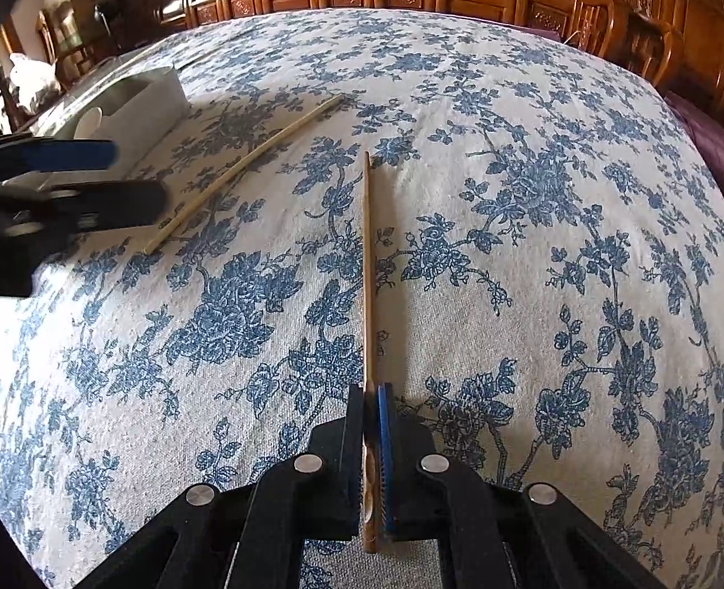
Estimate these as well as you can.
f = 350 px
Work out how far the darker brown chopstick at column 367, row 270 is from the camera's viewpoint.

156 mm

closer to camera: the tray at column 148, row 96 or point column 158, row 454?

point column 158, row 454

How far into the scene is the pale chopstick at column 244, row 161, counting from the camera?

208 mm

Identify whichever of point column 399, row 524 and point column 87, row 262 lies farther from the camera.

point column 87, row 262

